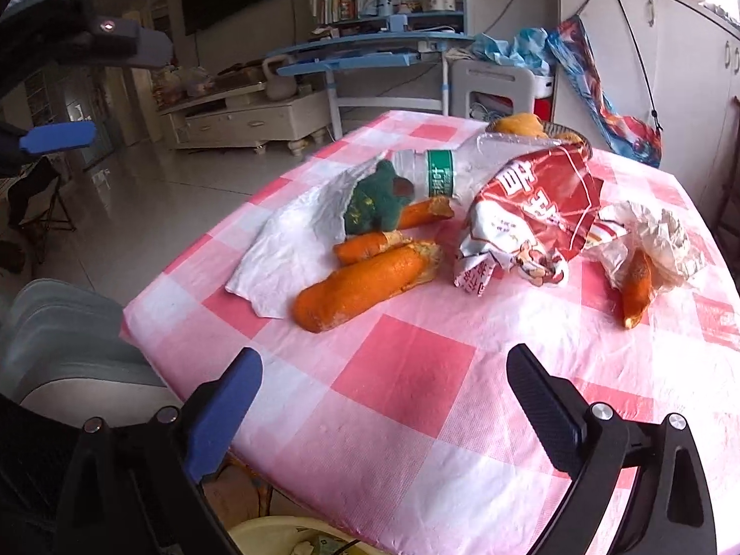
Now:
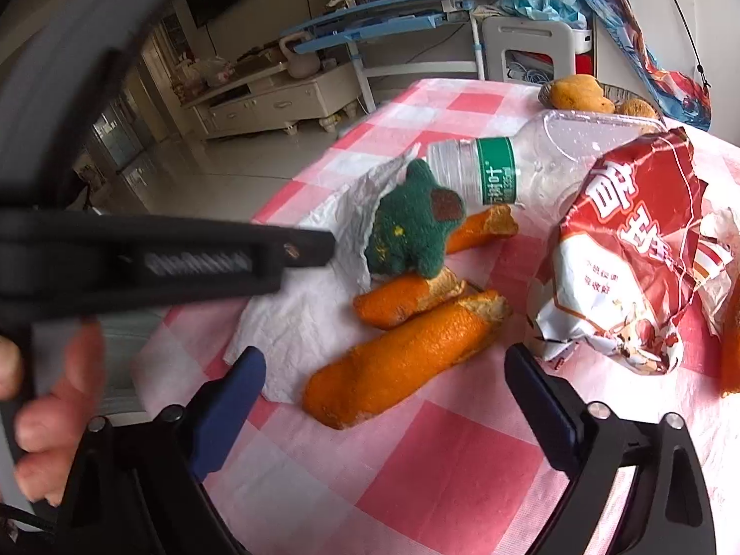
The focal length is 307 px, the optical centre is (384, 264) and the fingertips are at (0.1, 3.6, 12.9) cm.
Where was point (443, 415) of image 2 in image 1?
[396, 323]
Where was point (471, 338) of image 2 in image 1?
[416, 268]
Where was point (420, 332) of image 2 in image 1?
[382, 259]
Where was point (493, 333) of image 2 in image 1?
[432, 269]
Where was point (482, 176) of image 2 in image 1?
[429, 174]
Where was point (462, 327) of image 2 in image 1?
[410, 259]
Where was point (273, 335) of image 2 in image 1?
[268, 270]
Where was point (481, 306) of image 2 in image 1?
[424, 249]
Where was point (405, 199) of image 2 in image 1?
[374, 181]
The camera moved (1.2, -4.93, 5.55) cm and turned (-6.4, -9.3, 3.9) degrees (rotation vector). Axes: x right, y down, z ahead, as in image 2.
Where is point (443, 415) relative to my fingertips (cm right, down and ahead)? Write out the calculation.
Match in image 1: (396, 323)
Lens distortion: too large to triangulate
Depth ≈ 11.2 cm
Right of the camera ≈ 2.4 cm
Down from the camera ≈ 6.1 cm
Offset = (right, down, depth) − fingertips = (2.4, 6.1, 11.2) − (0.1, 3.6, 12.9) = (2.3, 2.5, -1.7) cm
Would closing now pinch that exact spot? no
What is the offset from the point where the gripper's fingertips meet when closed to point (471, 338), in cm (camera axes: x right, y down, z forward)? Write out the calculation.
Match in image 1: (416, 268)
Lens distortion: small
Without the rotation = (416, 268) rotated by (6.4, 9.3, -3.9) degrees = (467, 229)
Parallax in y = 229 − 338 = -109 px
Pixels from centre = 229 − 264 = -35 px
Depth = (focal length × move down − pixels from centre × move ahead) / parallax = (307 × (-4.93) − (-35) × 5.55) / (-109) = (-1513.51 − (-194.25)) / (-109) = -1319.26 / (-109) = 12.1 cm
Right of the camera ≈ 3.6 cm
Down from the camera ≈ 3.1 cm
Offset = (right, down, depth) − fingertips = (3.6, 3.1, 12.1) − (0.1, 3.6, 12.9) = (3.5, -0.5, -0.8) cm
Would closing now pinch that exact spot? maybe
